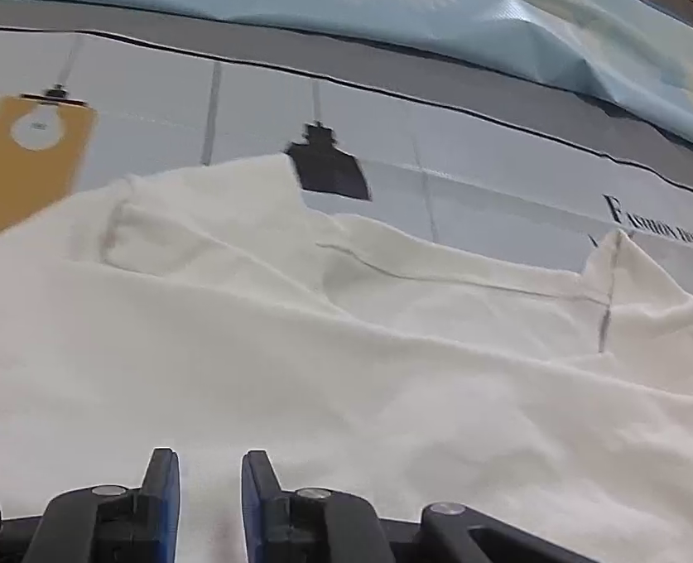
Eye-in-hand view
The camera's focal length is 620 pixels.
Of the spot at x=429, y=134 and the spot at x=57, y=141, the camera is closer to the spot at x=57, y=141.
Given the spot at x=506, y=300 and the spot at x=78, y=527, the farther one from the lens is the spot at x=506, y=300.
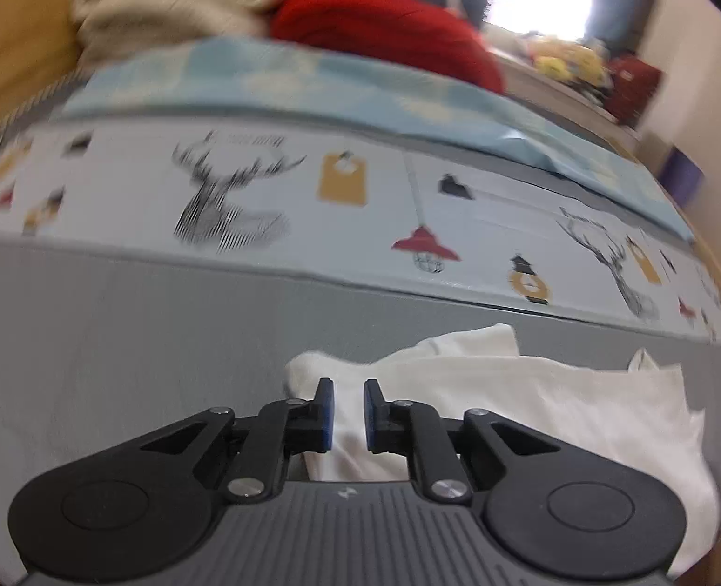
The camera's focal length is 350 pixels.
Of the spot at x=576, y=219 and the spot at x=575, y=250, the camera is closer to the spot at x=575, y=250.
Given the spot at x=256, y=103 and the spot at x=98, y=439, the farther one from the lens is the spot at x=256, y=103.
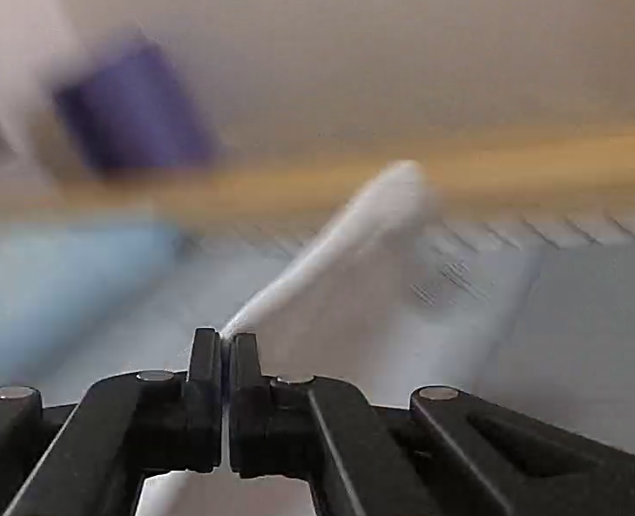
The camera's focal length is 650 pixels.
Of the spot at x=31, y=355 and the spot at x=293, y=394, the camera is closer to the spot at x=293, y=394.
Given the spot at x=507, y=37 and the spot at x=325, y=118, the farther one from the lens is the spot at x=325, y=118.
